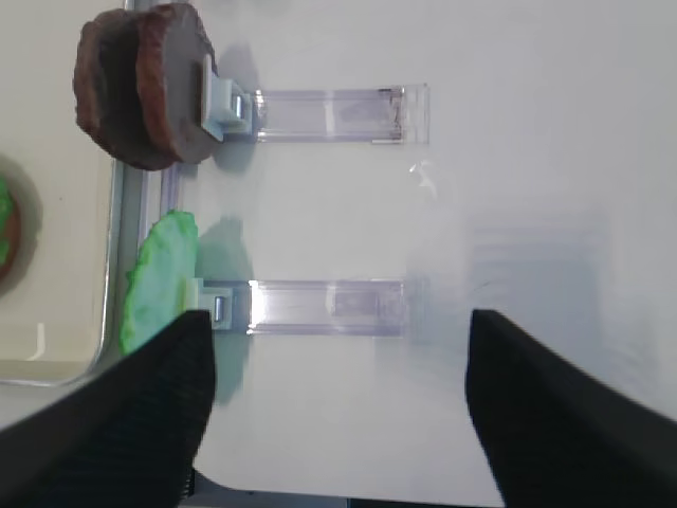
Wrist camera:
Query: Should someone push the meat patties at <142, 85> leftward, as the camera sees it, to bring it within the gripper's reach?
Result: no
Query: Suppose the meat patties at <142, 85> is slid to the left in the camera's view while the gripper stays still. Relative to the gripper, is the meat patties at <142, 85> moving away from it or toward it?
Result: away from it
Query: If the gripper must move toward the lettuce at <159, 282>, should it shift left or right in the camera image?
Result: left
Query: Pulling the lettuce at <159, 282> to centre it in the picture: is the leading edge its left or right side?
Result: right
